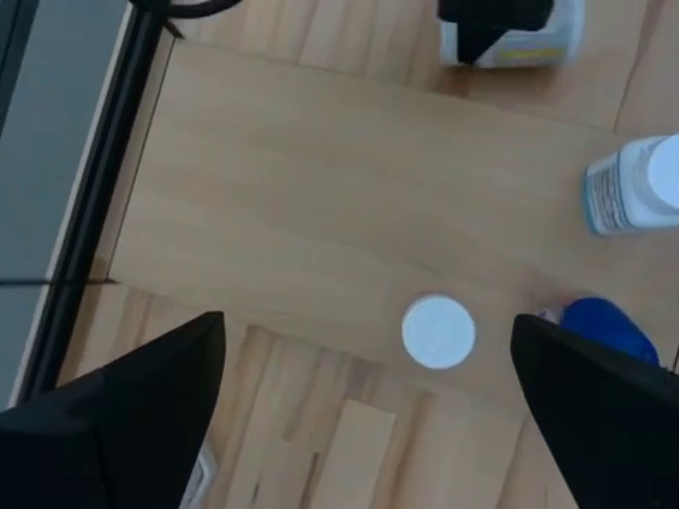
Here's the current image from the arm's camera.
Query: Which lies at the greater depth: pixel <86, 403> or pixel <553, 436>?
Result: pixel <553, 436>
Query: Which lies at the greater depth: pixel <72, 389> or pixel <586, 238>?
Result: pixel <586, 238>
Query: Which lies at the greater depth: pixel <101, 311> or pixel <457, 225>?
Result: pixel <101, 311>
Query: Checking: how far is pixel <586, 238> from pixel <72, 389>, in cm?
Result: 31.7
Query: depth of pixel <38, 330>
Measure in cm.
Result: 39.5
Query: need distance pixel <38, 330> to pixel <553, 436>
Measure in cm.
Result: 43.2
